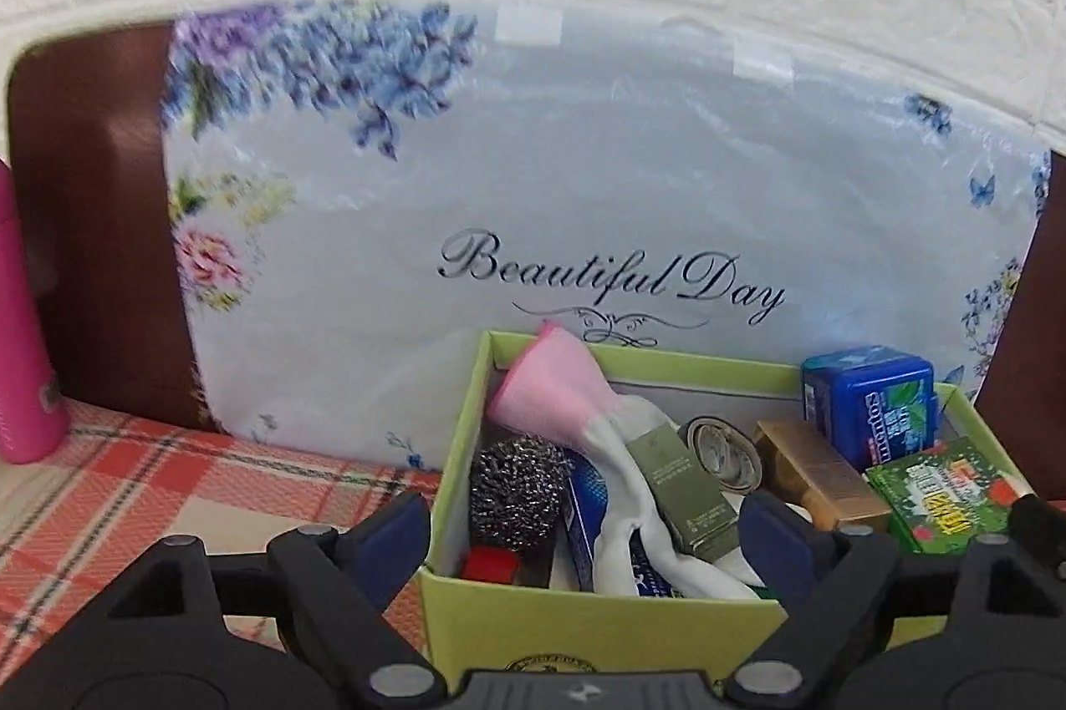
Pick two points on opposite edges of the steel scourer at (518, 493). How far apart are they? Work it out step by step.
Actual span ≈ 5.0 cm
Edges: (517, 553), (521, 434)
Span in the image = √((521 − 517)² + (553 − 434)²) = 119 px
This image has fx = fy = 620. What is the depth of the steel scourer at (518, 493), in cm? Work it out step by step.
Depth = focal length × actual span ÷ span in the image = 620 × 5.0 ÷ 119 = 26.1 cm
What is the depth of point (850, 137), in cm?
26.3
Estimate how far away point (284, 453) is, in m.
0.34
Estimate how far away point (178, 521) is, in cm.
27.0
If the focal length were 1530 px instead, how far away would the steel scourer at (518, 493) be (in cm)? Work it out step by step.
Depth = focal length × actual span ÷ span in the image = 1530 × 5.0 ÷ 119 = 64.3 cm
